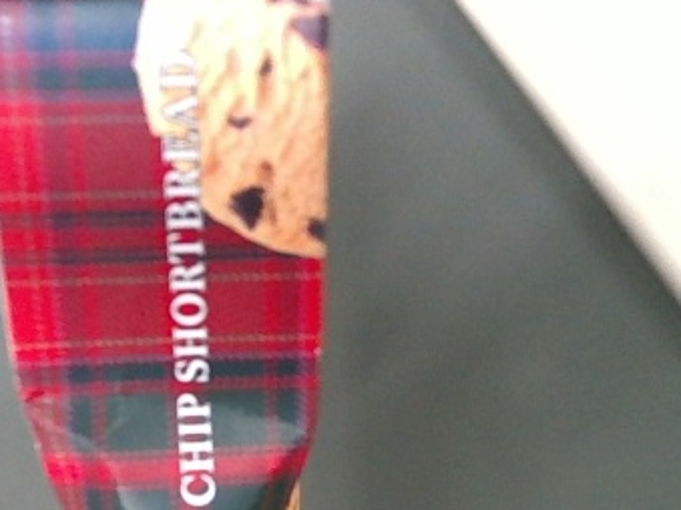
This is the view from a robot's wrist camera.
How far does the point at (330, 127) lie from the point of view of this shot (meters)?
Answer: 0.281 meters
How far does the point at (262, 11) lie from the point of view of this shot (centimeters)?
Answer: 9.1 centimeters
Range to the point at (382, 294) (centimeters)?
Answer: 29.5 centimeters
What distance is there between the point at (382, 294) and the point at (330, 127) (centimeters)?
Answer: 6.4 centimeters
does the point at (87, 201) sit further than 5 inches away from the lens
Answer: no
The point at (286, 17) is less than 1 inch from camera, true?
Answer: no
